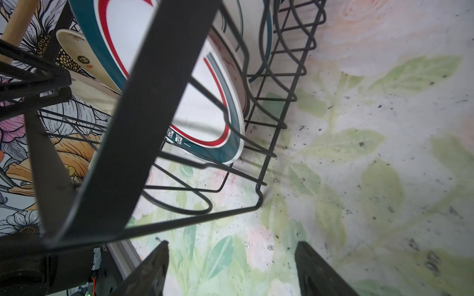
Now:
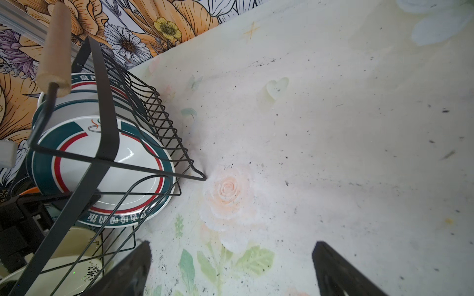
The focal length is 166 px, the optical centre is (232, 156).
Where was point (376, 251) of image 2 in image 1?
out of view
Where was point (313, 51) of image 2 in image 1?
out of view
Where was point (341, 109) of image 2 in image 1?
out of view
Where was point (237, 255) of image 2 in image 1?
[373, 77]
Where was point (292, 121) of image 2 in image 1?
out of view
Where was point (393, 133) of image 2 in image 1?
out of view
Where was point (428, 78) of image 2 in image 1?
out of view
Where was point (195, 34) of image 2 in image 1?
out of view
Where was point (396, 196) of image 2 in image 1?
out of view
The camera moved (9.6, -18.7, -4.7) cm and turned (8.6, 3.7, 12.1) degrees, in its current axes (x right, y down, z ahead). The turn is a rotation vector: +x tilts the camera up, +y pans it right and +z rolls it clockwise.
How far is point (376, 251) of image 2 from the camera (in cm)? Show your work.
In image 1: out of view, so can't triangulate
Depth ≈ 14.6 cm
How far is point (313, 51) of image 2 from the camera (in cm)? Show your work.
In image 1: out of view, so can't triangulate
Depth ≈ 22.5 cm
